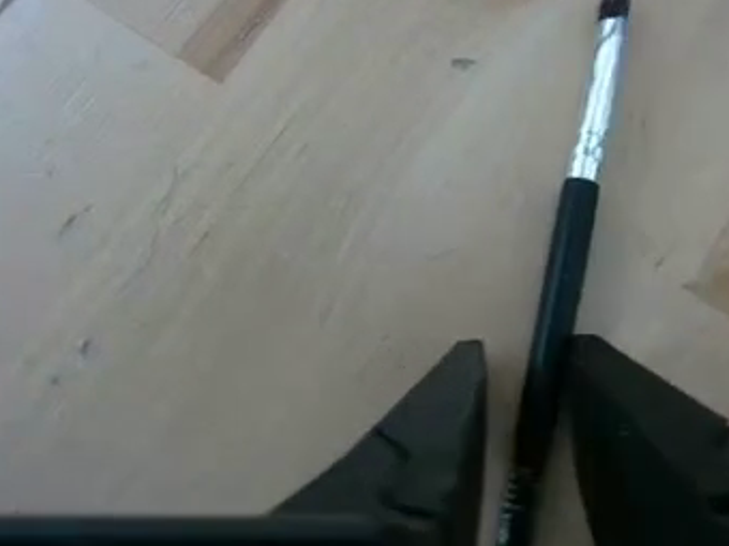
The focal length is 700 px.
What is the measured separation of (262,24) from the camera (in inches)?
4.50

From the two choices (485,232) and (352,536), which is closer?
(352,536)

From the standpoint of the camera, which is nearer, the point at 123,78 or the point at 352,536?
the point at 352,536

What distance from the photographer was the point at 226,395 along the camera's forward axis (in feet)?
0.343

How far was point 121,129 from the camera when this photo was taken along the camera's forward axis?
115 millimetres

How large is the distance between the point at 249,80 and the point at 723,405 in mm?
87

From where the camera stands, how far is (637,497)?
7.1 cm

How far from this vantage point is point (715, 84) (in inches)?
3.95

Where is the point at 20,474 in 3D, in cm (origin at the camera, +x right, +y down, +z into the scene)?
(-4.9, 2.9, 10.8)

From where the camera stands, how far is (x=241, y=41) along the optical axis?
0.114m

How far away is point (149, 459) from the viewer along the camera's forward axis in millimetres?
105

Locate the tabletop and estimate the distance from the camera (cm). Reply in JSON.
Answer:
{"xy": [200, 240], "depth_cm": 10.9}

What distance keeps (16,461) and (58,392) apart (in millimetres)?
11

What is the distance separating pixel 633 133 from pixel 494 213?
0.082 ft

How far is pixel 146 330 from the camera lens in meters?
0.108

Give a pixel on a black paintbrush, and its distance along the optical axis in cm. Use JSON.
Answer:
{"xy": [573, 198], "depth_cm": 9.9}

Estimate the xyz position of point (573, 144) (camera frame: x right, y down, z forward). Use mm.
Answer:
(32, -20, 102)

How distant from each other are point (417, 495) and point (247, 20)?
8.4 cm
